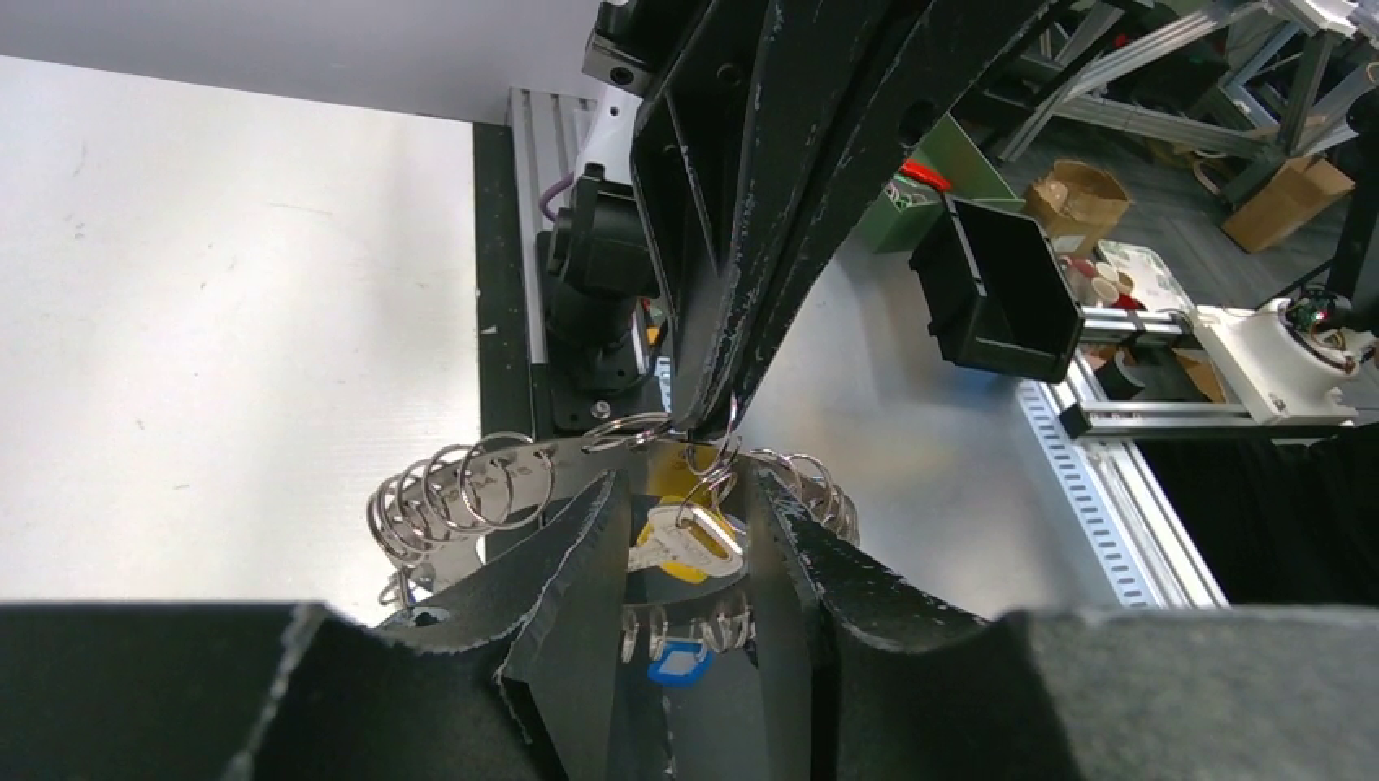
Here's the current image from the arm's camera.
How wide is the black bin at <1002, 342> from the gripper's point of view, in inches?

6.2 inches or so.

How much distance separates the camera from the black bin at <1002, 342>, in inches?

The depth is 25.3 inches.

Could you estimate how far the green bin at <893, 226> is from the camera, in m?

Roughly 0.709 meters.

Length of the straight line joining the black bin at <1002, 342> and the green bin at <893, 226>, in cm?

About 16.1 centimeters, straight-line.

